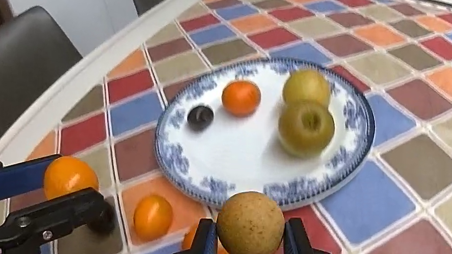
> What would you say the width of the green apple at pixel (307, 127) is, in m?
0.046
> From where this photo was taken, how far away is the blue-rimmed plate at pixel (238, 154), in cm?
27.8
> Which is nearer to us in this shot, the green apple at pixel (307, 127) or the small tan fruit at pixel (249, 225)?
small tan fruit
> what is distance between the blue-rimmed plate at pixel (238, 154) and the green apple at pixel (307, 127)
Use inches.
2.8
